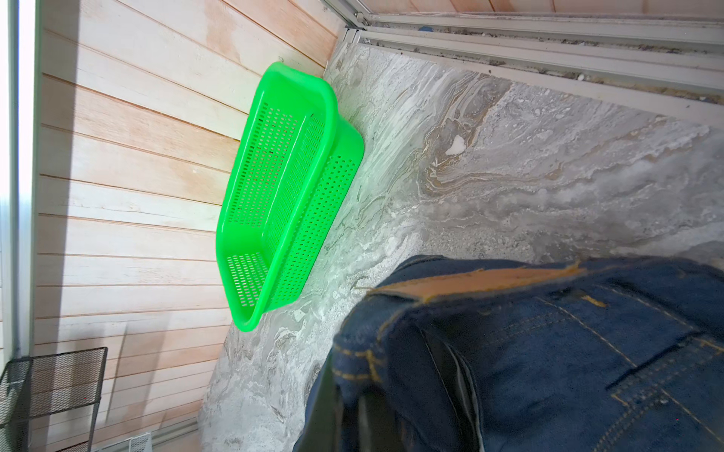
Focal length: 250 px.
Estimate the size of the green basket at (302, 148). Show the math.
True span ≈ 35.1 cm
Opposite edges: (244, 330), (322, 80)
Apparent span = √((322 − 244)² + (330 − 80)²) = 262 px
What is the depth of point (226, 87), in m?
0.446
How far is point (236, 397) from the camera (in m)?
0.616
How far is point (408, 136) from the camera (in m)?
0.319
